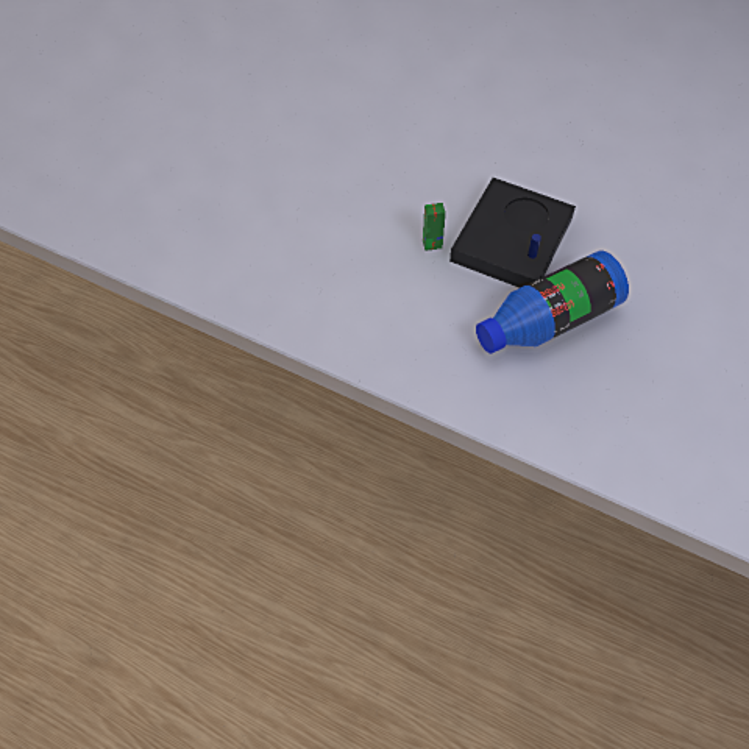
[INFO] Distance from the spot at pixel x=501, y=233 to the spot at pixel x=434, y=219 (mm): 73
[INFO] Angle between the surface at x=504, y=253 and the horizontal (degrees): 0
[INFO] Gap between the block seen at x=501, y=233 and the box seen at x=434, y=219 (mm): 13
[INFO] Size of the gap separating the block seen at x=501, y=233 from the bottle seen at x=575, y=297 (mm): 7
